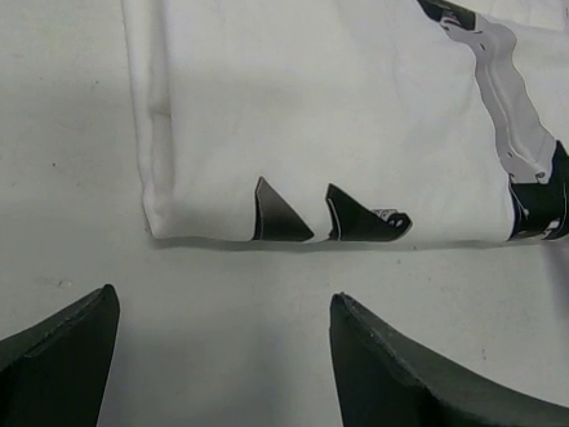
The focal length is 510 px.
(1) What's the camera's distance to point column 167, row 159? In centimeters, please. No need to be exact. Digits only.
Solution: 16
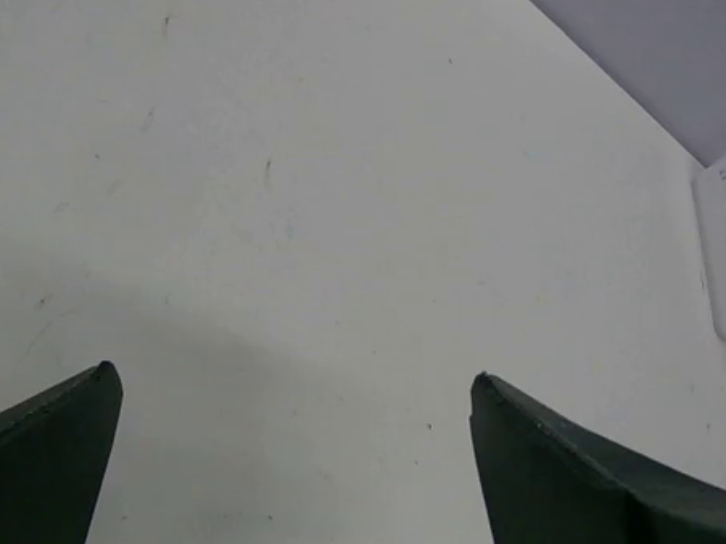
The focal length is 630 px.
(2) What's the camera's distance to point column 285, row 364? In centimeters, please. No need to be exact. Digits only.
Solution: 30
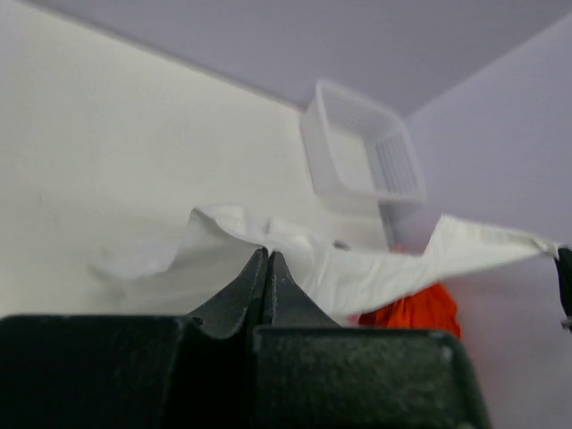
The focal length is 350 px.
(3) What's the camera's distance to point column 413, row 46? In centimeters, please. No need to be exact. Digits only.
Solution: 72
